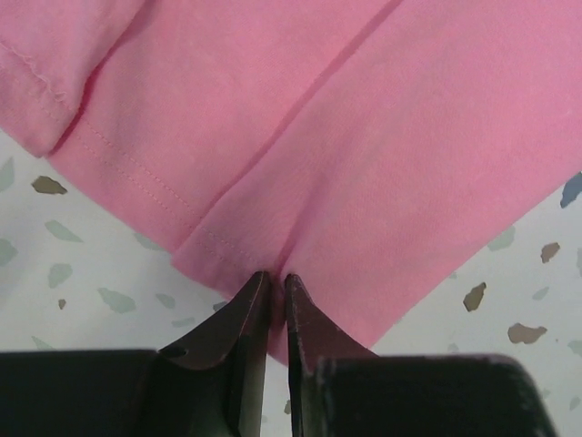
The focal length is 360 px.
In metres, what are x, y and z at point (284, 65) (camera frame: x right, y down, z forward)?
(-0.005, -0.057, 0.129)

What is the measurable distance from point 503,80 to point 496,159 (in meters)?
0.030

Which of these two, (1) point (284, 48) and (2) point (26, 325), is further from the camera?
(2) point (26, 325)

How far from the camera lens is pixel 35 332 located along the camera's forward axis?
15.7 centimetres

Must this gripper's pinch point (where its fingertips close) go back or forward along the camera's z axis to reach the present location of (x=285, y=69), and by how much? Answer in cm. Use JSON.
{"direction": "back", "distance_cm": 1.9}

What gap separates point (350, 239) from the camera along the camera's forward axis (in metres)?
0.144

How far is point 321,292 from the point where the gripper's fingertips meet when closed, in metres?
0.020

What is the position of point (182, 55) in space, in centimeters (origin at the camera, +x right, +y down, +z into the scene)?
(-4.1, -6.0, 12.6)

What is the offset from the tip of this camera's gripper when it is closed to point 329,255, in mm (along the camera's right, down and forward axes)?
(22, -11, -3)

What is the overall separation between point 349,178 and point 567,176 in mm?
93

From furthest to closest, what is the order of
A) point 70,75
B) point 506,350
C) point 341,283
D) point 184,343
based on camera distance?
point 506,350 → point 341,283 → point 70,75 → point 184,343

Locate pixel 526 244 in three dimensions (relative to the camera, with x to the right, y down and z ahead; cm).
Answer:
(10.3, 1.0, 15.7)

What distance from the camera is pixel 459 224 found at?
0.145 metres

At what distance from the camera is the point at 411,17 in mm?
125

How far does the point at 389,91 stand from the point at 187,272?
0.108m

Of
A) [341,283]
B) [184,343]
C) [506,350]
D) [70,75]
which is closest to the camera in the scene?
[184,343]

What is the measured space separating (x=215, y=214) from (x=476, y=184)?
4.13 inches

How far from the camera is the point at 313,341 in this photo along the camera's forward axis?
0.078m

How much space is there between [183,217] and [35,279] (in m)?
0.071

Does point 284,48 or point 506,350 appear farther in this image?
point 506,350

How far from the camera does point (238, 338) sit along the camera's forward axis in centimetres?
8.1

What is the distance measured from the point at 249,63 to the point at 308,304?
88 millimetres

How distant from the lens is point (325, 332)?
8.5cm

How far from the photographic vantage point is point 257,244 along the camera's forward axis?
0.144 m

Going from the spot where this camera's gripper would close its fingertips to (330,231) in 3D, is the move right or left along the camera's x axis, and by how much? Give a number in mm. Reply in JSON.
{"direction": "right", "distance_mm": 22}

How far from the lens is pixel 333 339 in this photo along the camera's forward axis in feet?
0.264
